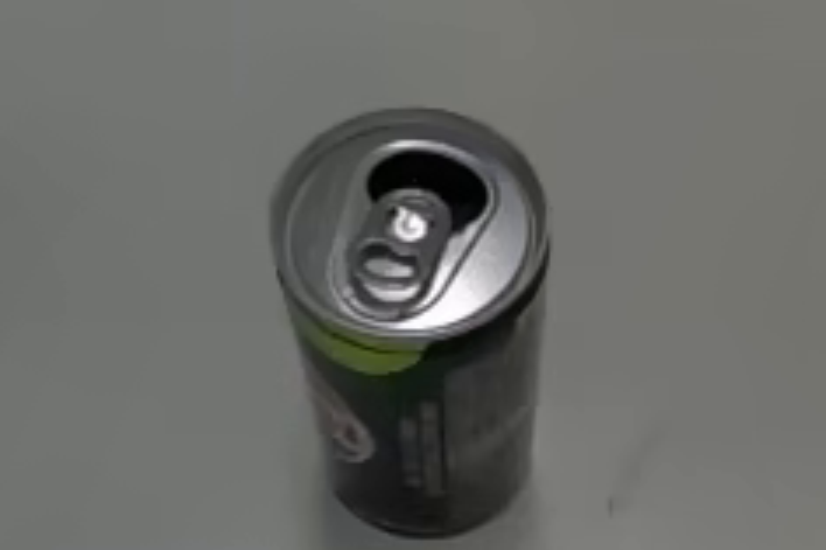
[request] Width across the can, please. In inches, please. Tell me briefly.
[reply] Maybe 1.8 inches.
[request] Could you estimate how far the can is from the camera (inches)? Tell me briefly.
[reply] Roughly 9.7 inches from the viewpoint.
